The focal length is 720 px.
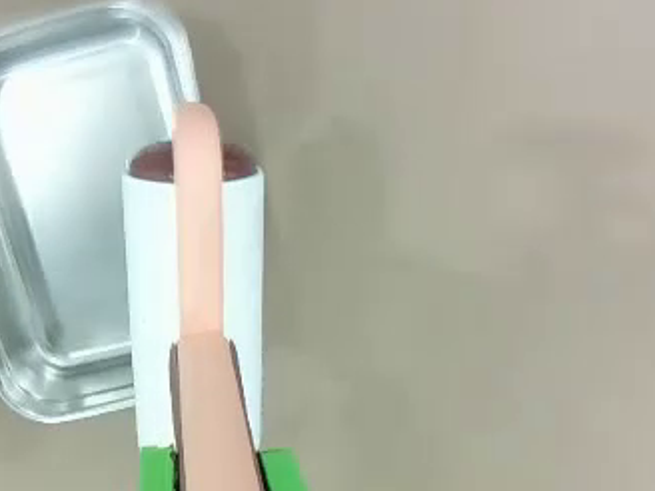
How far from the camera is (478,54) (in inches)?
15.05

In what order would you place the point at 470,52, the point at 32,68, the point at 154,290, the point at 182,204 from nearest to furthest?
the point at 182,204
the point at 154,290
the point at 32,68
the point at 470,52

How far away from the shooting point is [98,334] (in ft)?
1.231

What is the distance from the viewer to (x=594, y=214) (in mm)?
412

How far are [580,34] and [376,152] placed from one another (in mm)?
140

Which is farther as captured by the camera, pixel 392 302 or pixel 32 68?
pixel 392 302

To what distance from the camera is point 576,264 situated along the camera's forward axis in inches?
16.40

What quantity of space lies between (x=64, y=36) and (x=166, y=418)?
0.199 metres

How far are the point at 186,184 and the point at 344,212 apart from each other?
206 millimetres

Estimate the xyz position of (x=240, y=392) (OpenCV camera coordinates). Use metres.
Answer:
(-0.020, 0.034, 0.167)

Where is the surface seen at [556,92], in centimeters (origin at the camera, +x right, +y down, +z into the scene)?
(13.0, -8.7, 39.4)

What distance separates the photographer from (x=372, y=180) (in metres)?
0.387

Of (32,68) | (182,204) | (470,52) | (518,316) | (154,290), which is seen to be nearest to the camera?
(182,204)

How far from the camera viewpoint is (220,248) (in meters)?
0.190

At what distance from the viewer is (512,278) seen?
41.1cm

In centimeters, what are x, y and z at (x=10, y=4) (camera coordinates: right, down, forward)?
(-15.9, -12.8, 33.7)

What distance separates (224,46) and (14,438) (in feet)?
0.815

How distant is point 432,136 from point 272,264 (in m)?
0.110

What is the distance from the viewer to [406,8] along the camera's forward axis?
0.371 m

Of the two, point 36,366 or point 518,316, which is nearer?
point 36,366

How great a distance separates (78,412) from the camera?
32.6cm

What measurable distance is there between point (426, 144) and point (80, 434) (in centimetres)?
25.1
